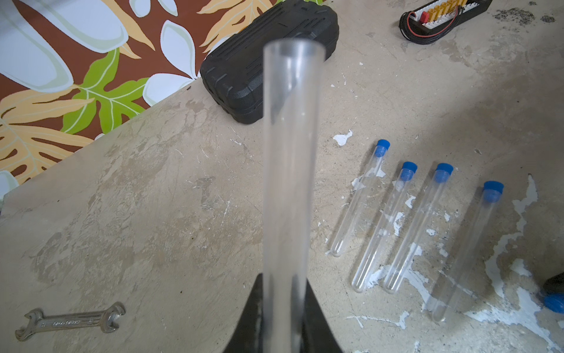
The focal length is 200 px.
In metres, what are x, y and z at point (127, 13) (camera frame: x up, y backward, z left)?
(0.253, -0.333, 0.259)

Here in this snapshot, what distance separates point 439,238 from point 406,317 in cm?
8.7

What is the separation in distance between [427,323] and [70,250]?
0.477m

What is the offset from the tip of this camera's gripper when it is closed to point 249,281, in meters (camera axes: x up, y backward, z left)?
(-0.069, -0.141, 0.038)

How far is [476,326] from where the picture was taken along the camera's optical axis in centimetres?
18.4

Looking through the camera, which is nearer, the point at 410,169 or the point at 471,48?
the point at 410,169

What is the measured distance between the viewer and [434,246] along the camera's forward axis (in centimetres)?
21.8

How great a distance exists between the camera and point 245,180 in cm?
30.0

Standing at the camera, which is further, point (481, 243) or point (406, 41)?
point (406, 41)

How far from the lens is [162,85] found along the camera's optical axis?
1.415 feet

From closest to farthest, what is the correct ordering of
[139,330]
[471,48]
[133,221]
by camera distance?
[139,330] < [133,221] < [471,48]

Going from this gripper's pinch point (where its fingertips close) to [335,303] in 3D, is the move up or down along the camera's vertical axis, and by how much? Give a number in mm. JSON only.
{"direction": "down", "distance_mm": 79}

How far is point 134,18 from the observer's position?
0.341m

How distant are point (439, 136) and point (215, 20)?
1.492ft

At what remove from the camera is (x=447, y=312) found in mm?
192

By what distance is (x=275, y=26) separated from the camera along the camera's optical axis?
13.90 inches

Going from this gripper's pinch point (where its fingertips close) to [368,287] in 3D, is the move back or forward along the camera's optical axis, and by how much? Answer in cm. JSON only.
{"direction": "forward", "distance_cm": 11.7}

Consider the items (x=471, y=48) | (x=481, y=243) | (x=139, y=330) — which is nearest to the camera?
(x=481, y=243)

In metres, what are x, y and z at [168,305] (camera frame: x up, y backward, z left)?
(-0.150, -0.240, 0.137)

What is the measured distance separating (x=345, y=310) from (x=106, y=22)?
1.724 feet

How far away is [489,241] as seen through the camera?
8.32 inches

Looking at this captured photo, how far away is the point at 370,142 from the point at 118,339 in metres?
0.399

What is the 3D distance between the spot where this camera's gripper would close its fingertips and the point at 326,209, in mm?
174

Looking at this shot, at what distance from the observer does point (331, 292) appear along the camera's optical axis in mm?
216

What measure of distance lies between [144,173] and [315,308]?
0.377 meters

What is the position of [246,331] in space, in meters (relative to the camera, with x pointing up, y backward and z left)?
(-0.045, -0.061, 0.011)

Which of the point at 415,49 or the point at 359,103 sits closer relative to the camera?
the point at 359,103
